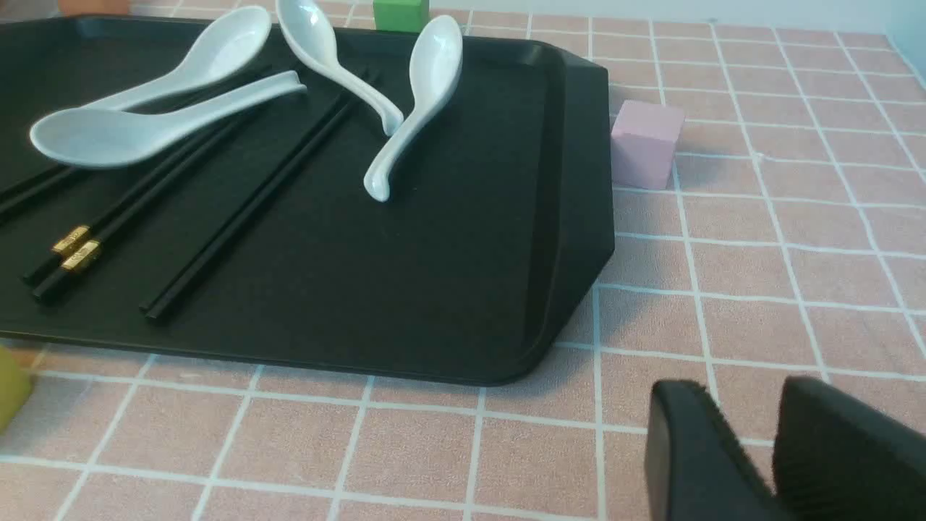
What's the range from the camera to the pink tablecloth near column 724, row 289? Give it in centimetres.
About 32.5 cm.
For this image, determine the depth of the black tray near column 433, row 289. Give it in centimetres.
About 32.6 cm.
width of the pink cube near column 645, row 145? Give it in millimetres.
About 36 mm.
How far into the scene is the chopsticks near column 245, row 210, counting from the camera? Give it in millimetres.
About 368 mm.
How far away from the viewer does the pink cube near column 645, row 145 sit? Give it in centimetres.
About 36.8 cm.
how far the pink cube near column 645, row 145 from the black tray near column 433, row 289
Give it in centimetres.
About 14.7 cm.
